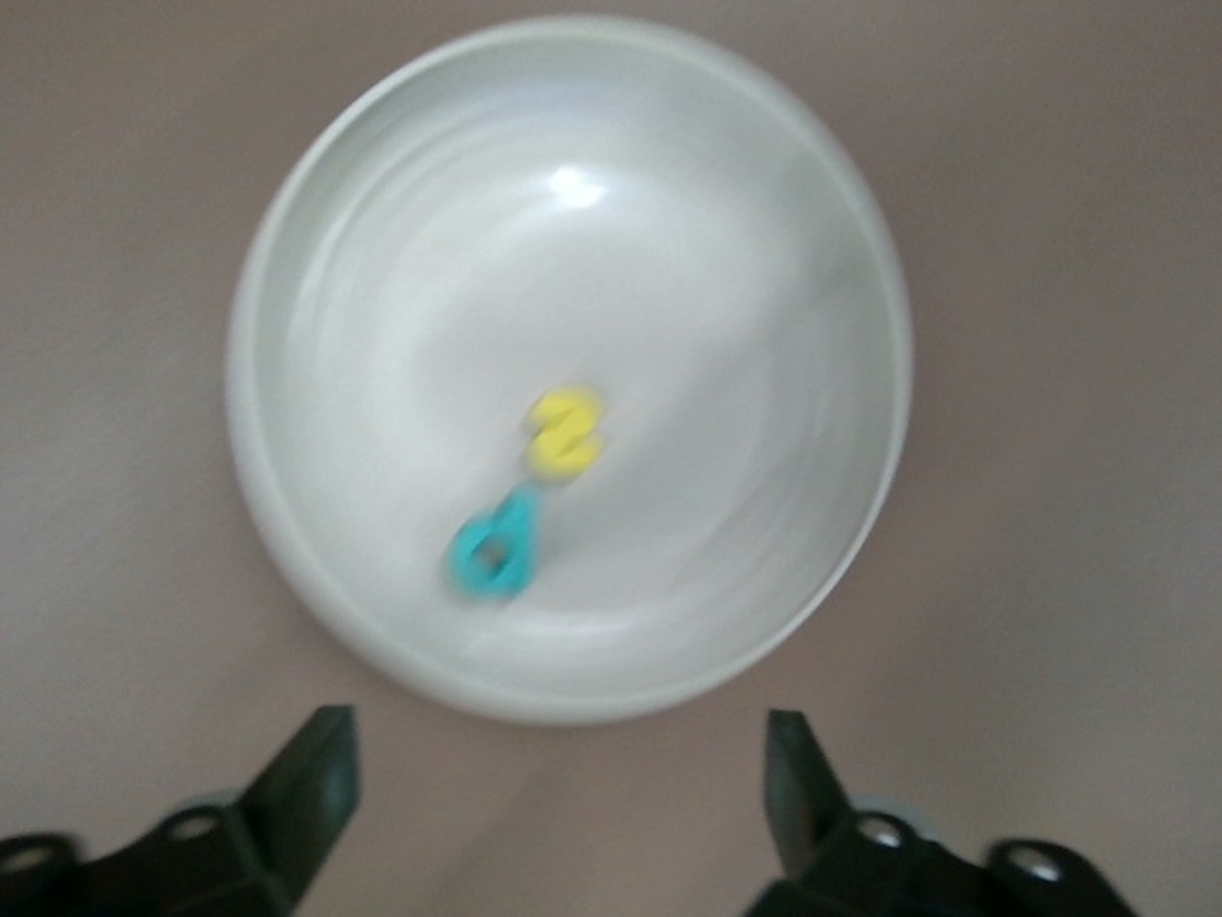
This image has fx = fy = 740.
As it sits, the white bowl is 2.6 cm tall.
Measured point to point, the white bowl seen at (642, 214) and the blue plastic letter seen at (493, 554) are 11.5 cm apart.
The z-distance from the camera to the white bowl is 22.9 cm.
